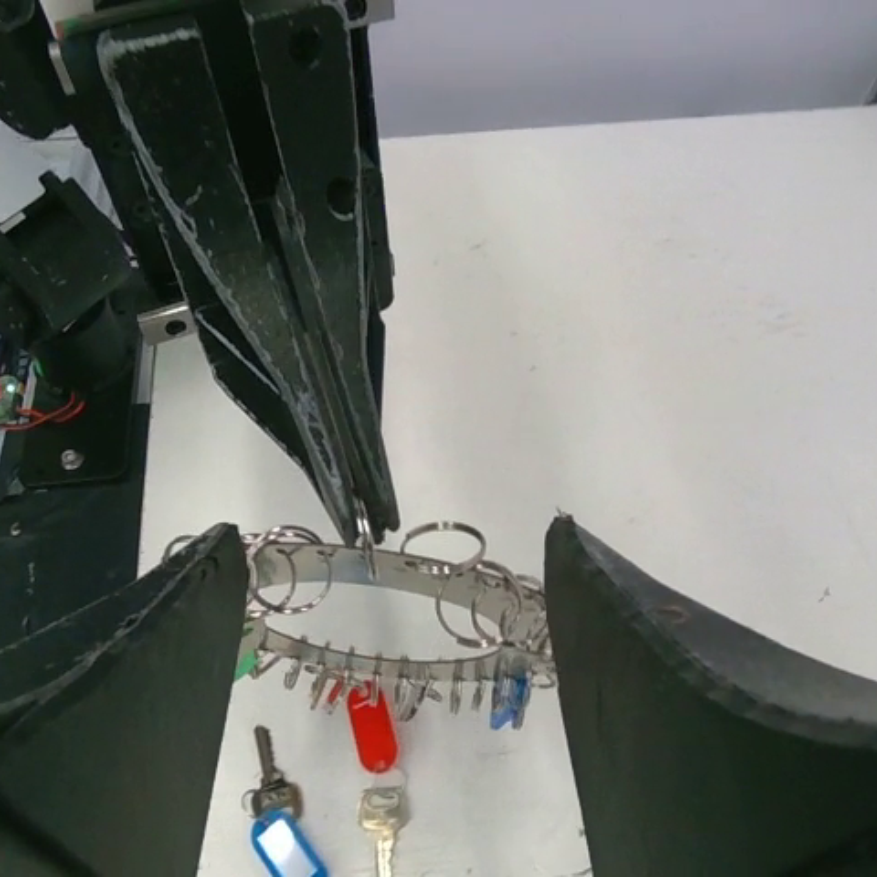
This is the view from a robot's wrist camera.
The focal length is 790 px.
Measured left/right from the fingertips, the red-tagged key sits 19 mm left.
Counting only the direction the gripper points, the red-tagged key is ahead of the jaw tips by 81 mm.
